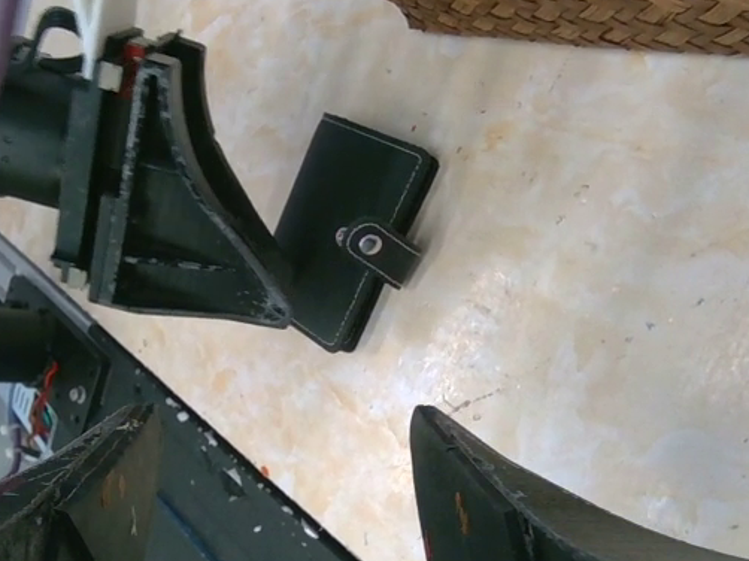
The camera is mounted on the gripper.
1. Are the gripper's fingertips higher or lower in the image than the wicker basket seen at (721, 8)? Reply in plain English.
In the image, the gripper's fingertips appear lower than the wicker basket seen at (721, 8).
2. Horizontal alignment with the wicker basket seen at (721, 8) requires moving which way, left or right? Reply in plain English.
To reach the wicker basket seen at (721, 8), the hand has to go right.
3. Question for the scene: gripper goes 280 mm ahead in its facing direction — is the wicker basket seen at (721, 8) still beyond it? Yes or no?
no
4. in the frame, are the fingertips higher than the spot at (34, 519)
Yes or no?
Yes.
